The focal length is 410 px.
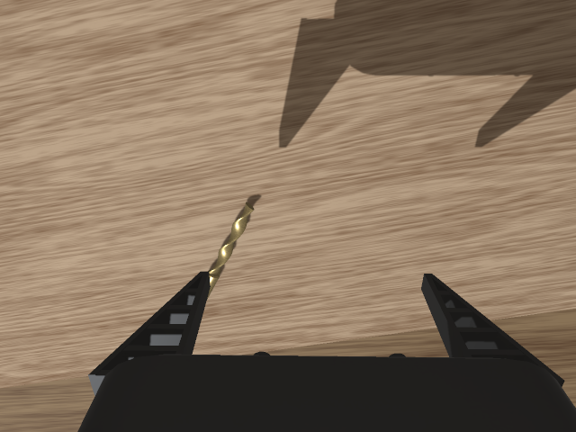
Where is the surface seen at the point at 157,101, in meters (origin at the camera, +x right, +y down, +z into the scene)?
(-0.056, -0.050, 0.179)

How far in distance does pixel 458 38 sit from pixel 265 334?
0.587 ft

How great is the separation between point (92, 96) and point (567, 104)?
20.6cm

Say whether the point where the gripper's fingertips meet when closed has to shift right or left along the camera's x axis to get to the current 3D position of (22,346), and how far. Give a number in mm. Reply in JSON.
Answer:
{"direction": "left", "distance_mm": 168}

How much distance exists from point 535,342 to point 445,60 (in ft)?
0.58

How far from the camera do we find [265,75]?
174mm

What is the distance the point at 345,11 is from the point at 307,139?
0.05 m

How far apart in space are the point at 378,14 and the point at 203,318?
0.18 m

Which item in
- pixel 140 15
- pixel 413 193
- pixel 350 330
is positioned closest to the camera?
pixel 140 15

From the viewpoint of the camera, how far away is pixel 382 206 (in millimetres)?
202

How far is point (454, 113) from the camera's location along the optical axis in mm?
181

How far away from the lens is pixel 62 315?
0.23 metres

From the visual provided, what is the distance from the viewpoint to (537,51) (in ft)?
0.56

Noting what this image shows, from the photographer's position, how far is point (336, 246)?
0.21 meters

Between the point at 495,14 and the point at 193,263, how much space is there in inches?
6.97

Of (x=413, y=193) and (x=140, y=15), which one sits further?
(x=413, y=193)

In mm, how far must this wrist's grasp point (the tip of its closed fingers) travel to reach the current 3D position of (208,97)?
90

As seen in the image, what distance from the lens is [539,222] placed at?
0.21 meters

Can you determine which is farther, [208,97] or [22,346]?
[22,346]

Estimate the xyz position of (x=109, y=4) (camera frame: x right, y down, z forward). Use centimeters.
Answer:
(-7.0, -8.3, 16.2)

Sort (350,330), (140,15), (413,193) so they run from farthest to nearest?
1. (350,330)
2. (413,193)
3. (140,15)

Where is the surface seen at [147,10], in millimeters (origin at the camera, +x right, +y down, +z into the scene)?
(-56, -81, 163)

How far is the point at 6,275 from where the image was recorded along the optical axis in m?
0.22

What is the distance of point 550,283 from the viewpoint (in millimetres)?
223

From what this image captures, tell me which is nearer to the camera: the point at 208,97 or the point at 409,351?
the point at 208,97

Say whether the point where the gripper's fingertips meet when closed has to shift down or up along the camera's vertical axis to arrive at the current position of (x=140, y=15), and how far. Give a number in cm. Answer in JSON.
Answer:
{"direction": "up", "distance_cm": 10.5}

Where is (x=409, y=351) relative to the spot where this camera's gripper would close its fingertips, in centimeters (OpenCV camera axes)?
(6.2, 5.6, 8.5)
